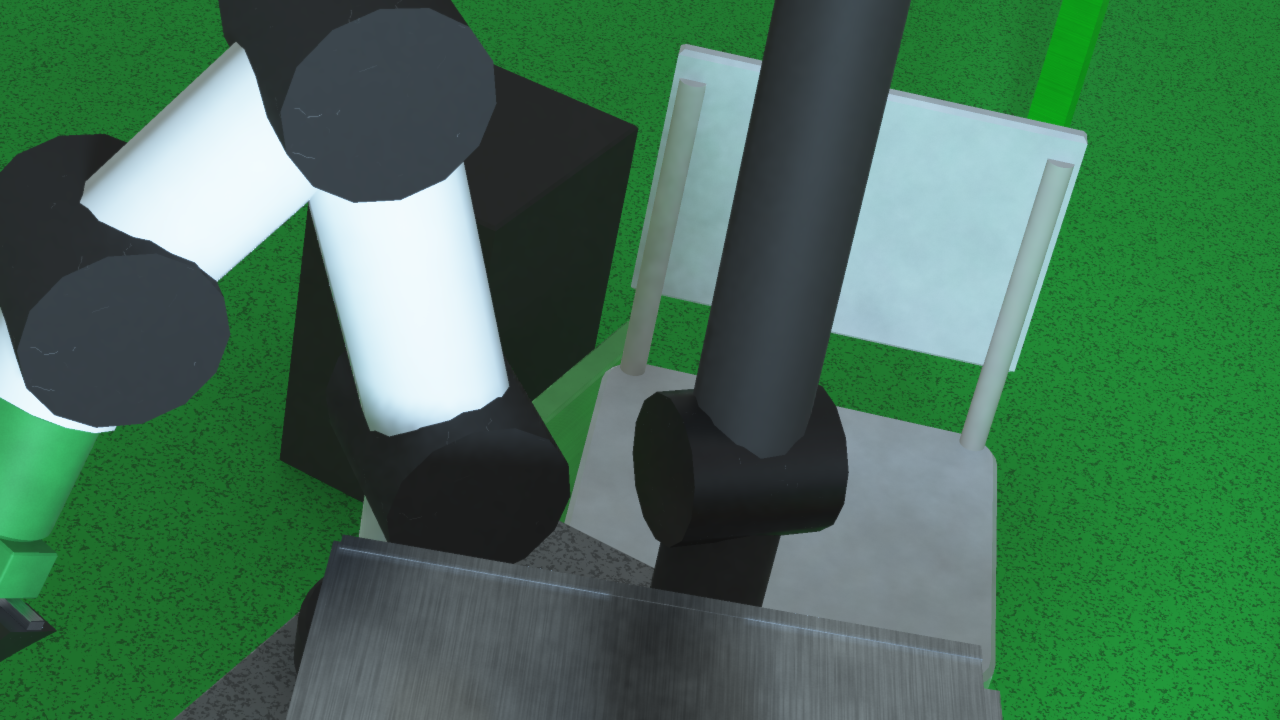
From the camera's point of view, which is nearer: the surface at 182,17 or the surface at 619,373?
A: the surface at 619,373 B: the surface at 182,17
A
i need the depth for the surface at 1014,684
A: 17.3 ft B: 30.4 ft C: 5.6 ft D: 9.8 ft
D
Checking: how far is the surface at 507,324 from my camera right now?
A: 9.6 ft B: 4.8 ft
A
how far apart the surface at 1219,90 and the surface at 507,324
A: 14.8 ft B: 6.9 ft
B
